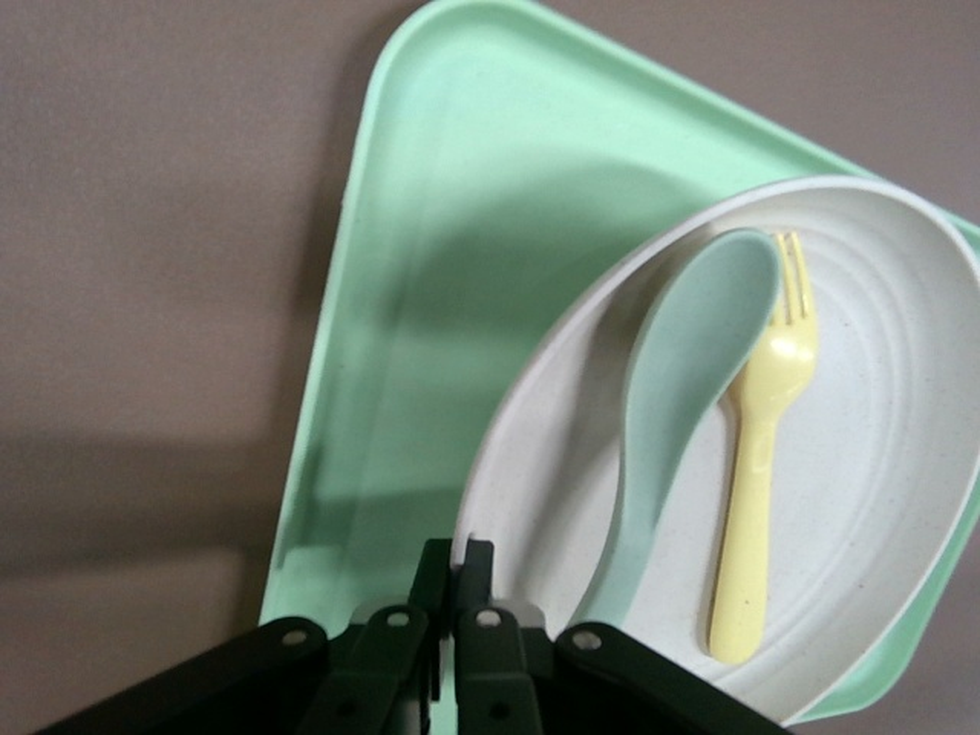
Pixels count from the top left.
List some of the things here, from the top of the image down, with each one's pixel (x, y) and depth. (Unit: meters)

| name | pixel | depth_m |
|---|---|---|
| green tray | [507, 153] | 0.166 |
| green spoon | [709, 316] | 0.146 |
| yellow fork | [781, 365] | 0.170 |

